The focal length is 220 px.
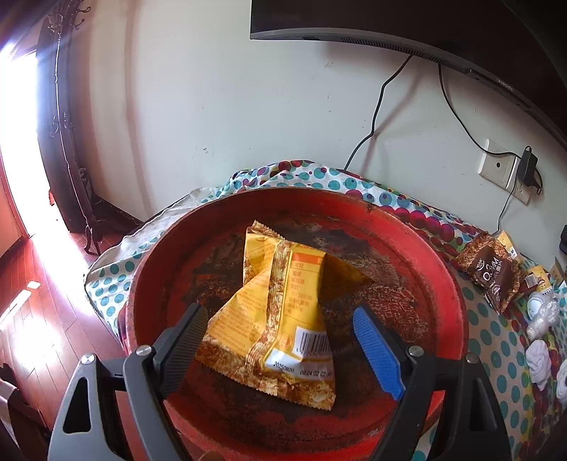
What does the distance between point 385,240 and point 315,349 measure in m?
0.21

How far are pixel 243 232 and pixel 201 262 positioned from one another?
7.3cm

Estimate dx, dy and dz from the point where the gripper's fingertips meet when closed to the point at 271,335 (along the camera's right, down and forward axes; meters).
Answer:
(-0.005, 0.026, 0.007)

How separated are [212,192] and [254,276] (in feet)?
1.89

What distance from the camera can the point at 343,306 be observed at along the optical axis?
20.0 centimetres

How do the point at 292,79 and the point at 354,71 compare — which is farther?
the point at 292,79

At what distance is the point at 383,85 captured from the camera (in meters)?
0.29

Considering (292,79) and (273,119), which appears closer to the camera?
(292,79)

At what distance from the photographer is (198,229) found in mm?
254

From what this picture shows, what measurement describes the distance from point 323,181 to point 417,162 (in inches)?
8.40

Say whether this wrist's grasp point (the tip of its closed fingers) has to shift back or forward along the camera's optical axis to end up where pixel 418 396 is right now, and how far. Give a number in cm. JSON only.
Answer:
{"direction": "back", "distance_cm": 8.6}

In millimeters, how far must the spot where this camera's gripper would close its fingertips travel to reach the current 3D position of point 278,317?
14

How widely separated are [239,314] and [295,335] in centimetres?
5.4

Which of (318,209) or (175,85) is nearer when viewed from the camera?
(318,209)

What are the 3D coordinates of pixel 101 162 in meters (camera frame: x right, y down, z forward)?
(-1.303, -0.595, 1.102)

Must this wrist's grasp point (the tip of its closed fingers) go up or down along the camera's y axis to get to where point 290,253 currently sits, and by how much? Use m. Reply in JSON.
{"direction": "up", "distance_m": 0.029}

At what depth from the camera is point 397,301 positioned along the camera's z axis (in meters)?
0.20

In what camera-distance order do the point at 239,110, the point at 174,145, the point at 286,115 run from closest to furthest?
the point at 286,115 < the point at 239,110 < the point at 174,145

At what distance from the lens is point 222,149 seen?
589mm

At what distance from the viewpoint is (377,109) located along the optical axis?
1.104ft

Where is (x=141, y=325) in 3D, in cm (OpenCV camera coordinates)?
(-10.7, 6.2, 13.5)

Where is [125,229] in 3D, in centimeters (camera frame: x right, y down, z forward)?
(-101.9, -9.7, 117.5)

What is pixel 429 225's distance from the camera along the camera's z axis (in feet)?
1.03

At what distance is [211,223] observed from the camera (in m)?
0.27

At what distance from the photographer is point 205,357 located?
0.483 feet

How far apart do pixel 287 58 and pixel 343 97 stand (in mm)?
162

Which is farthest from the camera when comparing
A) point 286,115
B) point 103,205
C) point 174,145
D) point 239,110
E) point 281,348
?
point 103,205
